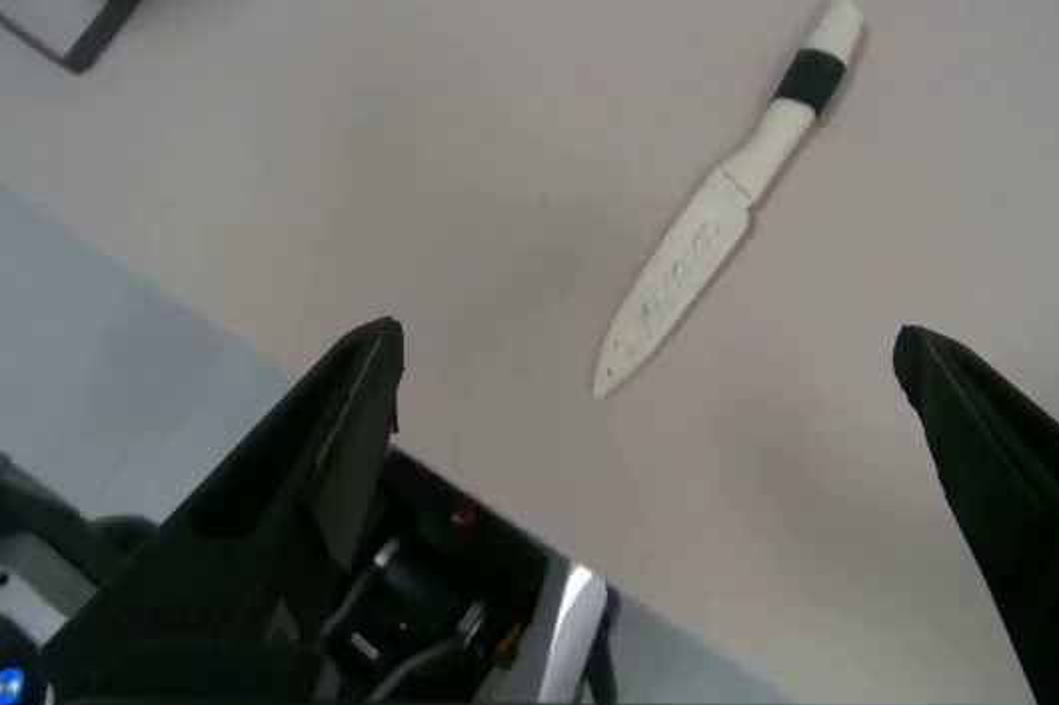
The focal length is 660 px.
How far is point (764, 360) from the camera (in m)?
0.280
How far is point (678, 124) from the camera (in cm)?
29.8
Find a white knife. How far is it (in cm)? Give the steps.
Location: (708, 230)
Edge pixels: (703, 184), (748, 217)
Size in pixels = sqrt((748 - 703)**2 + (217 - 184)**2) = 56 px
True size ~ 2.5 cm
Depth = focal length * true size / size in pixels = 660 * 2.5 / 56 = 29.5 cm
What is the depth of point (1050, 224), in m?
0.273
